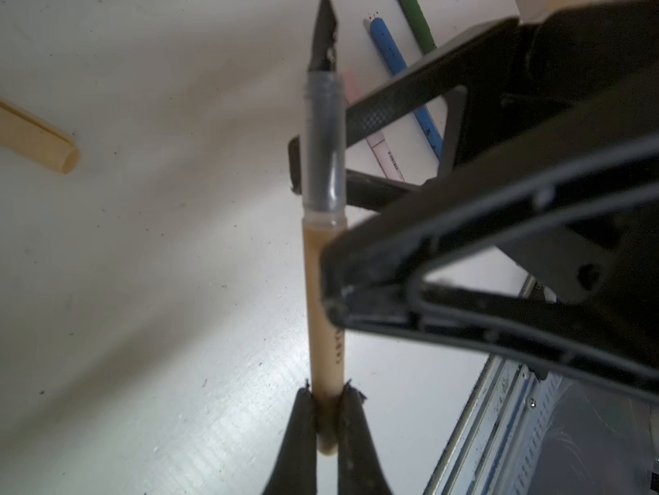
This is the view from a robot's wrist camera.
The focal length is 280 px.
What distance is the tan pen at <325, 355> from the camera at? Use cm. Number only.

8.0

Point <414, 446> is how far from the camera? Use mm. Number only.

225

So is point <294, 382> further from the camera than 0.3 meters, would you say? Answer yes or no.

no

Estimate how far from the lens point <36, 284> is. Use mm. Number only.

120

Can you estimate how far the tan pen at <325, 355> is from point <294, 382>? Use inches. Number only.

4.4

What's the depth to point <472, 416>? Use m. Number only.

0.265

